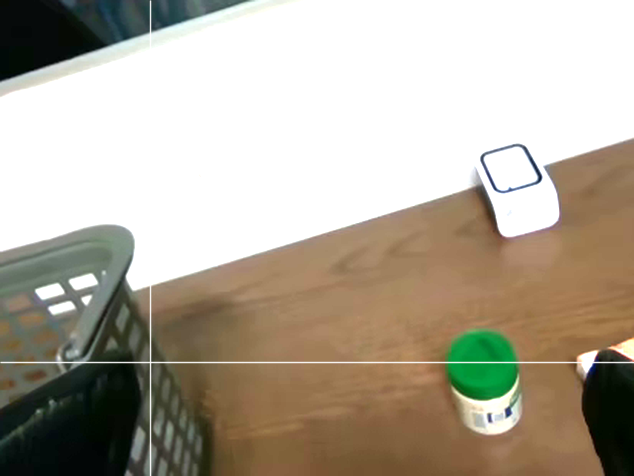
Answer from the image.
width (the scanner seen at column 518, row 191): 8.8 cm.
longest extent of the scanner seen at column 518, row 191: 13.4 cm.
